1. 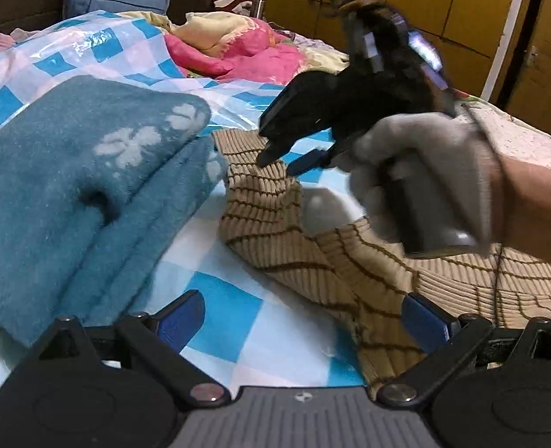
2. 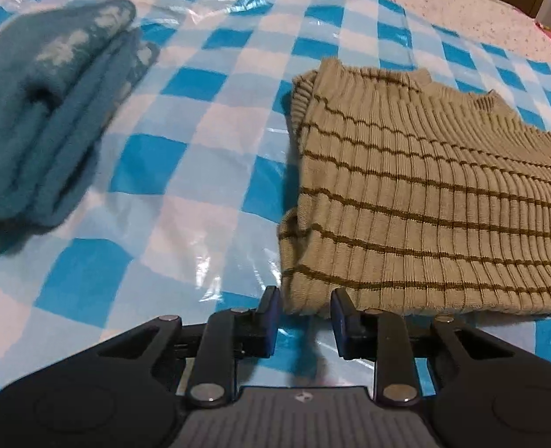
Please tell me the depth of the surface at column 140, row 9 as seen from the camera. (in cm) Its depth is about 35.8 centimetres.
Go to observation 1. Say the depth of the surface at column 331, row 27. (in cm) Roughly 185.5 centimetres from the viewpoint.
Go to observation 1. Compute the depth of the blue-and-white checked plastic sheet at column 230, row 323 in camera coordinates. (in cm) 20.1 centimetres, roughly.
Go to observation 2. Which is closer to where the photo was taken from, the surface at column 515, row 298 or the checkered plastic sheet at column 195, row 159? The surface at column 515, row 298, I think.
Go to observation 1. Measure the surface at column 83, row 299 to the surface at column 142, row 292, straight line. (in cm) About 5.9 centimetres apart.
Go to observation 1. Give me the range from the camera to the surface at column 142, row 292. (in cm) Somewhere near 21.0 centimetres.
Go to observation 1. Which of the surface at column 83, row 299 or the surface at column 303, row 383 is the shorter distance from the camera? The surface at column 83, row 299 sits closer.
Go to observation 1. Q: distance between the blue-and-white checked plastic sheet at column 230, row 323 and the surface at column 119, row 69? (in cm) Roughly 45.5 centimetres.
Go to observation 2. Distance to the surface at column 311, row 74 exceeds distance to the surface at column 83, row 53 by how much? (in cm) 5.9 centimetres more distance.
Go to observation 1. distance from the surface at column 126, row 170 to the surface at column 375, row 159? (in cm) Roughly 15.8 centimetres.
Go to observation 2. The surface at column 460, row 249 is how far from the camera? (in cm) The surface at column 460, row 249 sits about 18.8 centimetres away.
